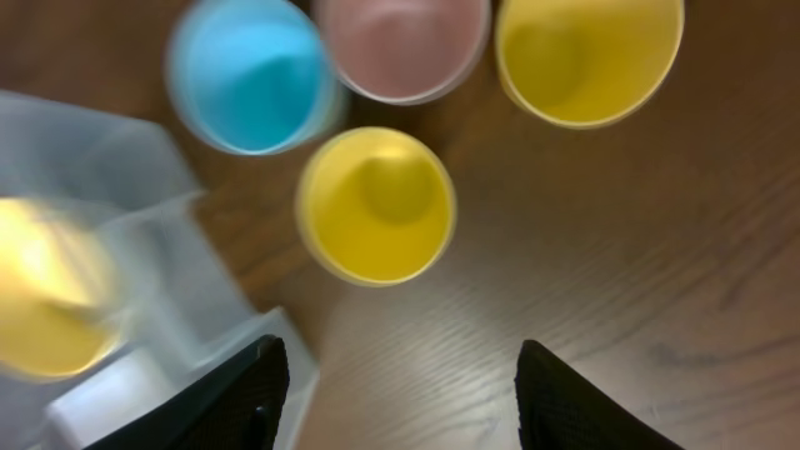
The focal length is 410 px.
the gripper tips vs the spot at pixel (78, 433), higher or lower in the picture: higher
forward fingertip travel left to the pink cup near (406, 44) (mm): 213
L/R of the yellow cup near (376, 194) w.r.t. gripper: left
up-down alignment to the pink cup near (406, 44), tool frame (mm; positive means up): 68
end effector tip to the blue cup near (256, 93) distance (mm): 195
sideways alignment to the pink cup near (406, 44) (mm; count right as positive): 5
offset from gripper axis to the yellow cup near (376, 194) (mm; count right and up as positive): (-14, -25)
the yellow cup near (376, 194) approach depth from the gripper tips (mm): 186
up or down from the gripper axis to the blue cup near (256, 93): up
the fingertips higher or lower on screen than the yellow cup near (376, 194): lower
